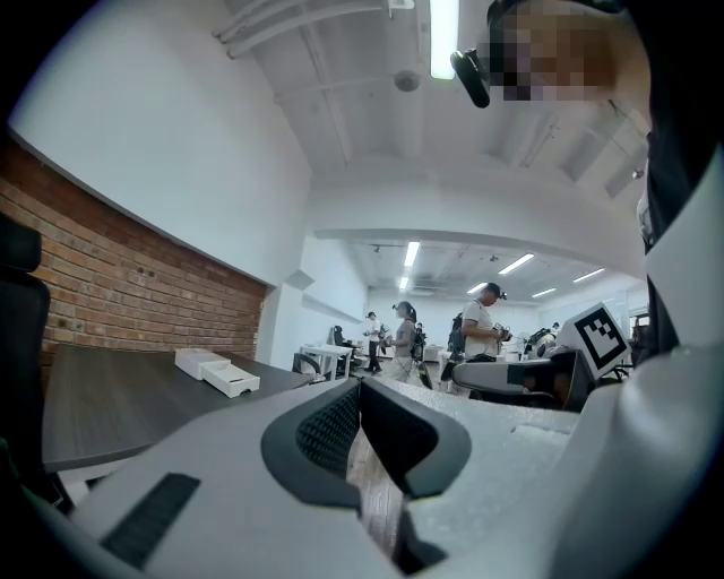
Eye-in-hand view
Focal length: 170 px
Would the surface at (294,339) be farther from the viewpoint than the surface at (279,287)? yep
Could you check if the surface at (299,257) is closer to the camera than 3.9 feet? nope
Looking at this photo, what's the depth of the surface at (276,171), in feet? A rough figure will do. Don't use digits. five feet
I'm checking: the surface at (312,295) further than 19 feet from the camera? nope
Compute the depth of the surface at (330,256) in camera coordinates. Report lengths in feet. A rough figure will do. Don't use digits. ten feet
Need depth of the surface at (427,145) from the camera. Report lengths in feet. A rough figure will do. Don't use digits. six feet
